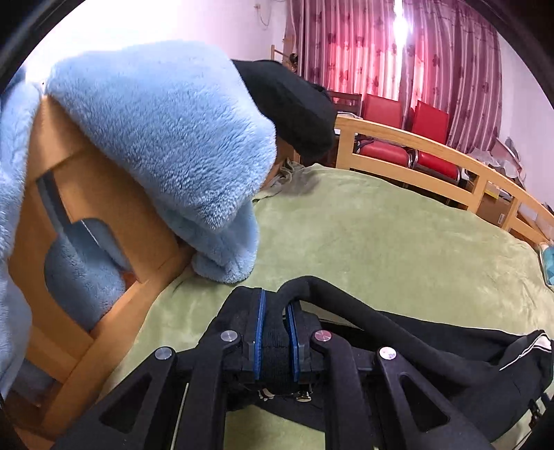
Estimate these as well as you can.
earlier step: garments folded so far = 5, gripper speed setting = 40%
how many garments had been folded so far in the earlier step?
5 garments
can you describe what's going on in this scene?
a gripper is reaching over a bed with a light green cover, where some black clothing is lying. a fluffy blue cloth hangs over the wooden frame on the left. red seats and patterned curtains are in the background.
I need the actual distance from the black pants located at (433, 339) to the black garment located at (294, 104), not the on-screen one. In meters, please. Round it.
0.59
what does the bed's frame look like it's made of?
it looks like it's made of wood.
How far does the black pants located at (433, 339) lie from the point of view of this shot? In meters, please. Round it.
0.29
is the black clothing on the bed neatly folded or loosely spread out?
loosely spread out
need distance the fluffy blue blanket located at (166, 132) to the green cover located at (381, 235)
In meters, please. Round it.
0.56
